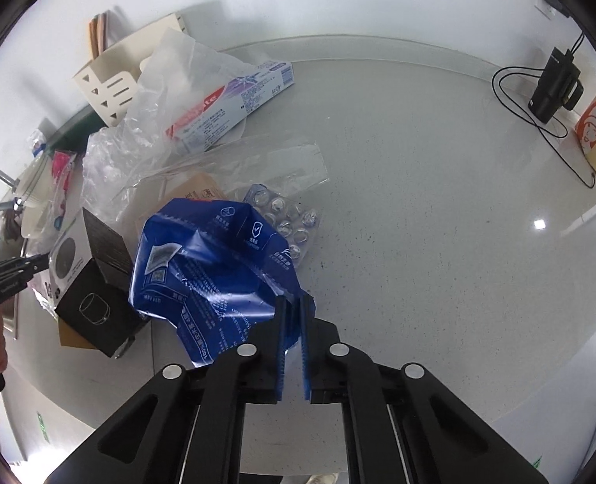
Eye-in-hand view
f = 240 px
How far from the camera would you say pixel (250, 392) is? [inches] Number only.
2.5
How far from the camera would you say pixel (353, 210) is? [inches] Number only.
9.1
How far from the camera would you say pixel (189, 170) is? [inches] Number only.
10.7
